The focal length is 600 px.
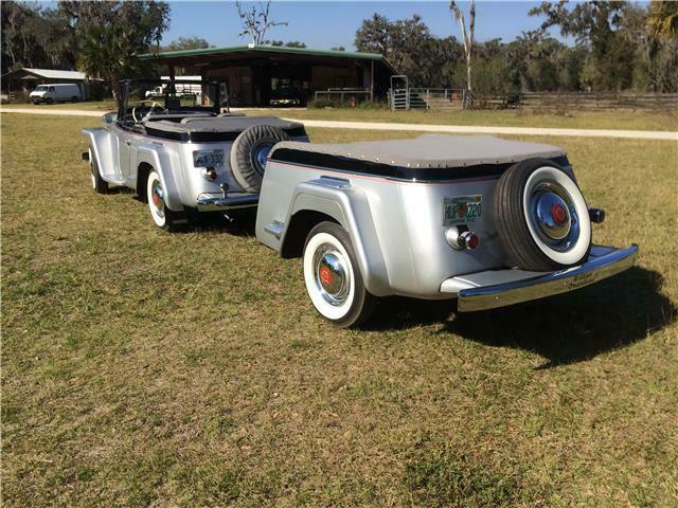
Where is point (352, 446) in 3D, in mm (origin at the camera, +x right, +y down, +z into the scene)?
(63, 915, 2877)

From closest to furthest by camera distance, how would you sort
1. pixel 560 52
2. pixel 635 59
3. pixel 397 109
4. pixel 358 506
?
pixel 358 506
pixel 397 109
pixel 635 59
pixel 560 52

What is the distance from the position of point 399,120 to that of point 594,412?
75.9 ft

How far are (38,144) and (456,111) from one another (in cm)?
2230

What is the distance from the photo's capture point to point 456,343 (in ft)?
12.8

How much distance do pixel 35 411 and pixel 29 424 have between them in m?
0.13

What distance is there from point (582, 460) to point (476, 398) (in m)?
0.67

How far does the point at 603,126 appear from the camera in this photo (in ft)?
66.3

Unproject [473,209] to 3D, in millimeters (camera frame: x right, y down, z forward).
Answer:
(757, -254, 3416)

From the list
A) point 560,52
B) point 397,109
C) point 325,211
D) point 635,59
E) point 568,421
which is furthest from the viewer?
point 560,52

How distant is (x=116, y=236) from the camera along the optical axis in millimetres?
6441

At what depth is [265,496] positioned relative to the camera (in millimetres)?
2541

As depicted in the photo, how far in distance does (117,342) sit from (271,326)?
1.02 meters

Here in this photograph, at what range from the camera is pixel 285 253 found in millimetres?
4434

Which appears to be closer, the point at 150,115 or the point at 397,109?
the point at 150,115

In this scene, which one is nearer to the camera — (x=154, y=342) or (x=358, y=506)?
(x=358, y=506)

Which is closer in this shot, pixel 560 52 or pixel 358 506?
pixel 358 506

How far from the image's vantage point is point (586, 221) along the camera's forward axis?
3713mm

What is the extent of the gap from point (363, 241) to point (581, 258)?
4.21 feet

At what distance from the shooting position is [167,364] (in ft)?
12.1

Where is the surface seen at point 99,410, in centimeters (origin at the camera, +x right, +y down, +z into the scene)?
(-126, 82, 318)

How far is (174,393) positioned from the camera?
335cm

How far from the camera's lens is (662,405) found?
316cm
